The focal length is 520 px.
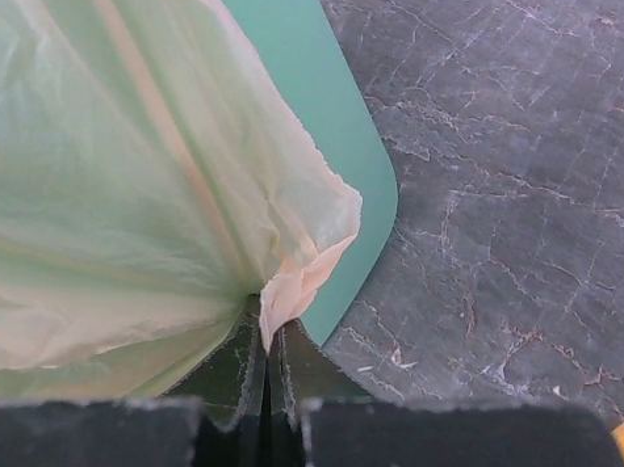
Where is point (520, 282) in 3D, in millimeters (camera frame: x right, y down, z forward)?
(99, 23, 250)

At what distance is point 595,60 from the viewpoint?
0.258 meters

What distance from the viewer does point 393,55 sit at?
11.58 inches

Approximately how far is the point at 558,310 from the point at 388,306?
7.9 centimetres

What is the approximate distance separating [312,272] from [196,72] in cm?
6.3

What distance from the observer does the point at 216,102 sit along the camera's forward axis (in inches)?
5.61

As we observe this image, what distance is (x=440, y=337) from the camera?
0.843ft

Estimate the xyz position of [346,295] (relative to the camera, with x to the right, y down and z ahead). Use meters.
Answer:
(0.017, 0.032, 0.268)

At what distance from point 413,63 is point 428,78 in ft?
0.043

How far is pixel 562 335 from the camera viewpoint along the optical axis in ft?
0.788

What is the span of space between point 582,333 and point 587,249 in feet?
0.126

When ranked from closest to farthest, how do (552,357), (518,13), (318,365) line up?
(318,365) < (552,357) < (518,13)

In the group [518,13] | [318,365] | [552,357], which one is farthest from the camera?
[518,13]

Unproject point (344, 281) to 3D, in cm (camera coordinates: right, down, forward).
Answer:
(1.6, 2.4, 25.9)

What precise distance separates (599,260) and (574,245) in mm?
12

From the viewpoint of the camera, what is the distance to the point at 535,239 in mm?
251

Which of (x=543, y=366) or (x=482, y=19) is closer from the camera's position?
(x=543, y=366)

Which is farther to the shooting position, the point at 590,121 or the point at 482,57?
the point at 482,57

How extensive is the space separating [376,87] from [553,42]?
91 mm

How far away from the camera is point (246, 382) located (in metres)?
0.085

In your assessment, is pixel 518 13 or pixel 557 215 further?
pixel 518 13

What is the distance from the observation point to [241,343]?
10.6 cm

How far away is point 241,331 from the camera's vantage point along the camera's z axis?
11.4 cm
